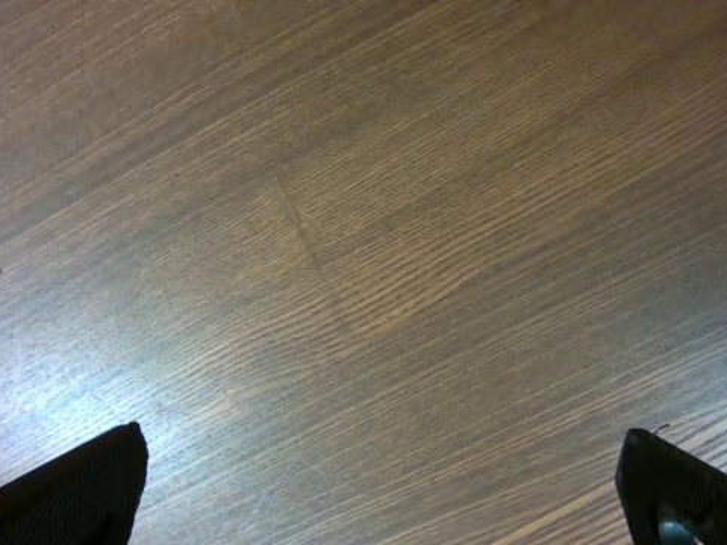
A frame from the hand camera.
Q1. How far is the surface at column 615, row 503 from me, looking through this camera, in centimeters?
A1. 23.7 cm

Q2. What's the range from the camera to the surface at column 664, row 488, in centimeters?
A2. 7.8 cm

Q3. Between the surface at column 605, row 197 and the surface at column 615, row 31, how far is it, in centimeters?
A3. 8.9 cm

